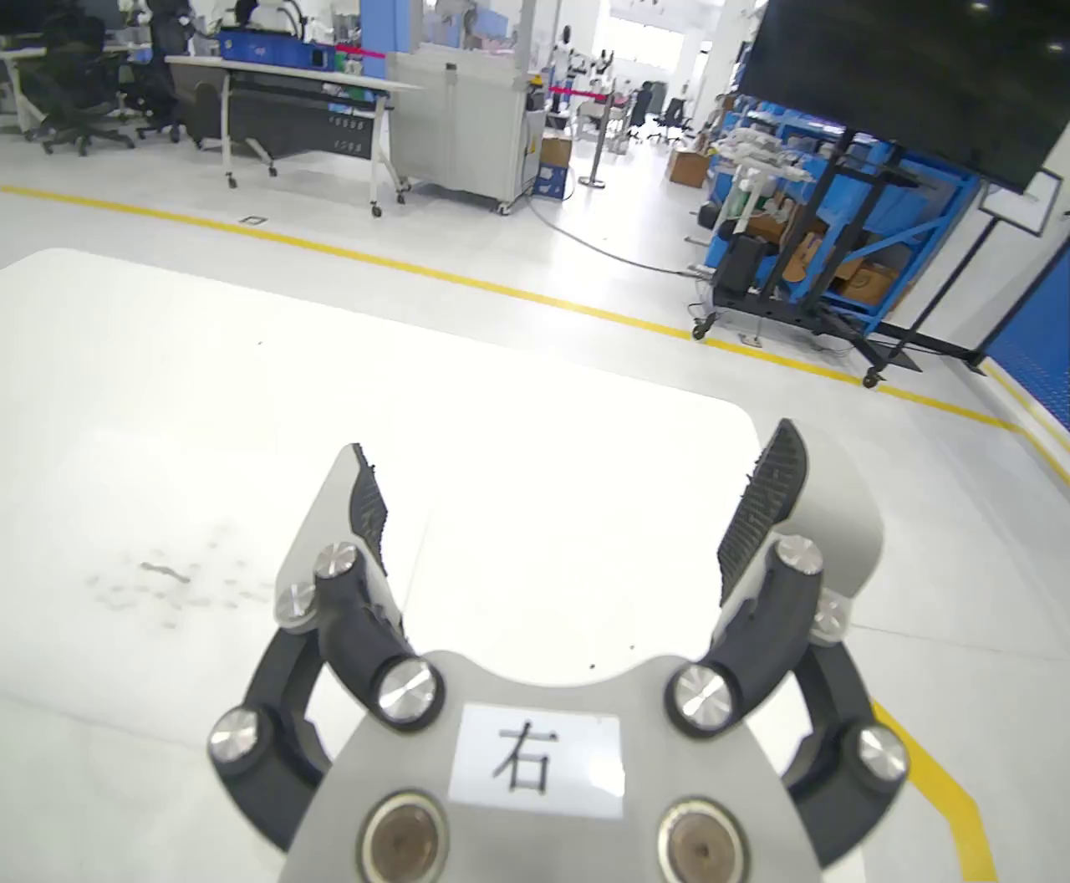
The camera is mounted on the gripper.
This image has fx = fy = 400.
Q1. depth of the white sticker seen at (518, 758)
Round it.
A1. 5 cm.

